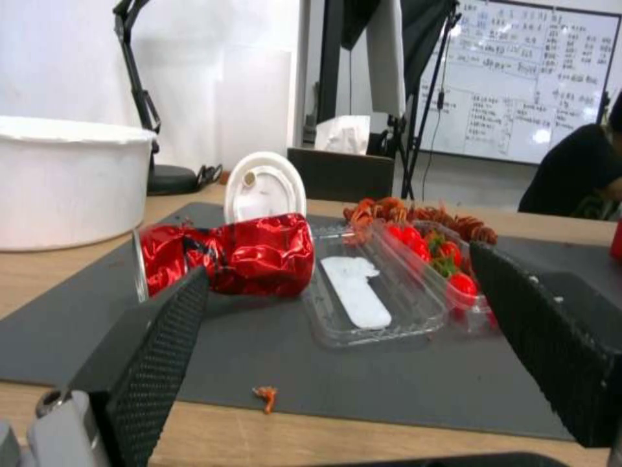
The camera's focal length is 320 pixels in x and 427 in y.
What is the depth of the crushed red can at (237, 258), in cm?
23.1
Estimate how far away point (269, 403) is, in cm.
16.7
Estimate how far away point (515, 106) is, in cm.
239.5
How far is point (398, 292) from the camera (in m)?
0.290
